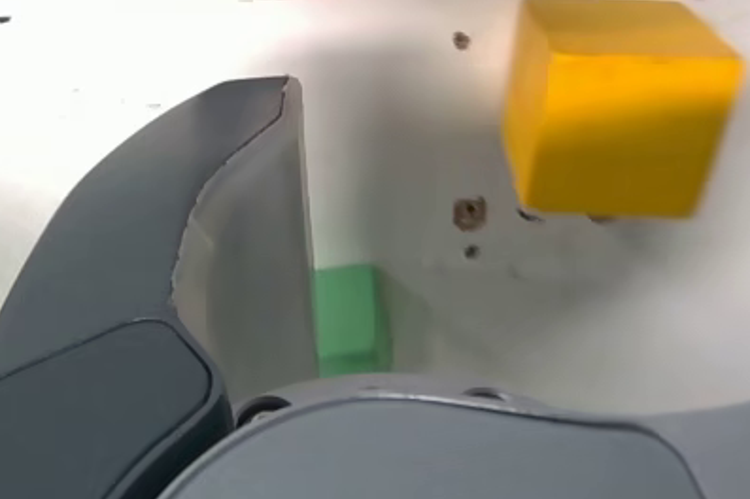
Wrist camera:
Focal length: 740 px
Could you tell me the width of the yellow cube located at <618, 103>? -> approximately 52 millimetres
What's the z-distance of the green cube located at <350, 318> from the camera? -> approximately 218 millimetres
